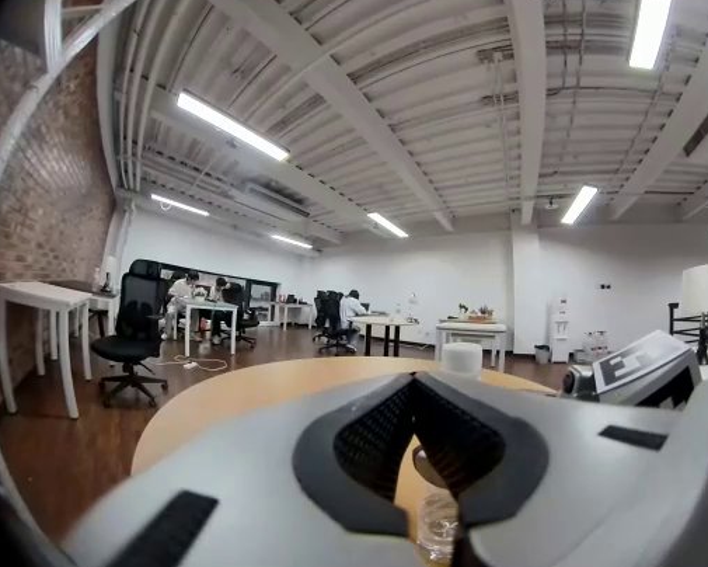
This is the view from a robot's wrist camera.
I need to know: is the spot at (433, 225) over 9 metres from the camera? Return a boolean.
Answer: false
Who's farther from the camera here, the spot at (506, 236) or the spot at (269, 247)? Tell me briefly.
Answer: The spot at (269, 247) is the more distant one.
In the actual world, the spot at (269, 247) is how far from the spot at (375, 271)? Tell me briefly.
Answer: Approximately 2.91 metres.
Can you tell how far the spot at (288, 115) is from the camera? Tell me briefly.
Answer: It's about 2.10 metres away.
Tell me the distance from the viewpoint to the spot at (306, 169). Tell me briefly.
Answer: About 3.20 metres.
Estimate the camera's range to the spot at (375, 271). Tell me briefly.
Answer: Depth: 5.41 metres.
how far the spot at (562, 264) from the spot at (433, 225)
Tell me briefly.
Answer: My estimate is 2.92 metres.
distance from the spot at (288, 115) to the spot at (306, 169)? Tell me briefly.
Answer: I'd say 1.11 metres.
